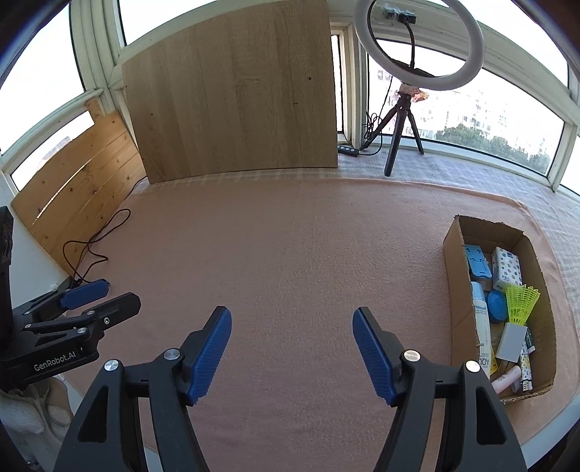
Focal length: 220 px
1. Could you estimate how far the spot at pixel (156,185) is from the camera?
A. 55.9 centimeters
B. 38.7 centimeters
A
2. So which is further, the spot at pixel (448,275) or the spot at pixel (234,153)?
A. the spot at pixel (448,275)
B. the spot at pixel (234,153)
B
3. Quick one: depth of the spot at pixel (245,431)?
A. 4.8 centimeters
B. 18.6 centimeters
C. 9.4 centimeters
B
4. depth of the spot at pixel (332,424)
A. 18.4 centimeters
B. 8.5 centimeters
A
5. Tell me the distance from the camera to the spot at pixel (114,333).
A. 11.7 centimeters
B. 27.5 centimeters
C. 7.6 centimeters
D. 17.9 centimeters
B
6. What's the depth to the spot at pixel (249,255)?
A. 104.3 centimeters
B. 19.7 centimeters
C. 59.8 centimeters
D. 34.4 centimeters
D
